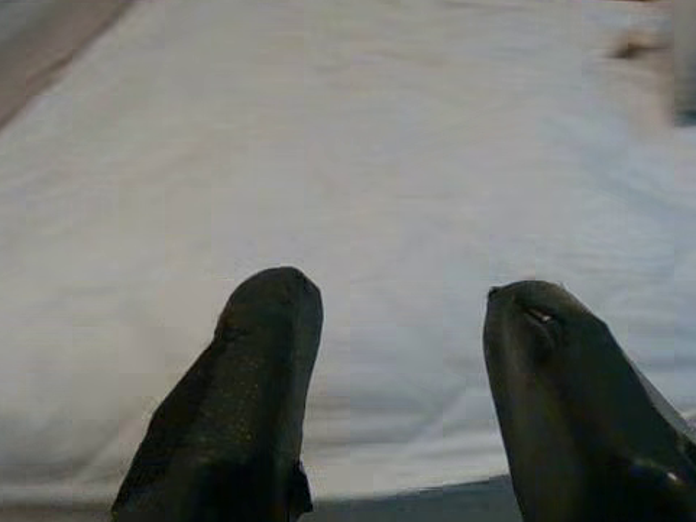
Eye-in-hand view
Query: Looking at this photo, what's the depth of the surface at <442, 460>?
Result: 34.1 cm
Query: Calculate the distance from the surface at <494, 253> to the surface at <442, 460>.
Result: 14.6 cm
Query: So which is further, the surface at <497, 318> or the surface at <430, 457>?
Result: the surface at <430, 457>
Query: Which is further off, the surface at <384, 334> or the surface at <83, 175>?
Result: the surface at <83, 175>
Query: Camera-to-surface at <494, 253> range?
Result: 40.9 cm
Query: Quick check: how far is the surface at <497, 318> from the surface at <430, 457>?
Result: 27.4 cm
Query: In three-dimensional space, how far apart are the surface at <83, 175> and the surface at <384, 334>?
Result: 38.4 cm
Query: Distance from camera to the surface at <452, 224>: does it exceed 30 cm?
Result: yes
